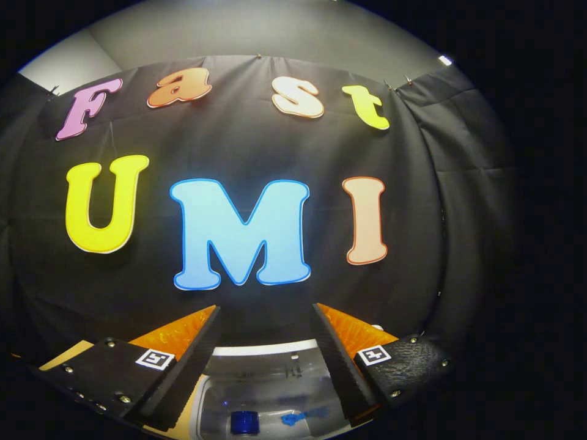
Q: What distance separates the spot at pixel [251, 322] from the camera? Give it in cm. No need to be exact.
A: 42 cm
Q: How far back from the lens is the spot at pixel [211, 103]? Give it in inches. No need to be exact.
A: 17 in
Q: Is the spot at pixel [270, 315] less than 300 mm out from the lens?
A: No
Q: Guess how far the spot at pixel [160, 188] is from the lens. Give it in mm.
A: 380 mm
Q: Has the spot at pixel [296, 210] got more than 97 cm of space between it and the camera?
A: No
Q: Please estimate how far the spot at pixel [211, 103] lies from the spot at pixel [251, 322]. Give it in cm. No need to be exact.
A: 70 cm
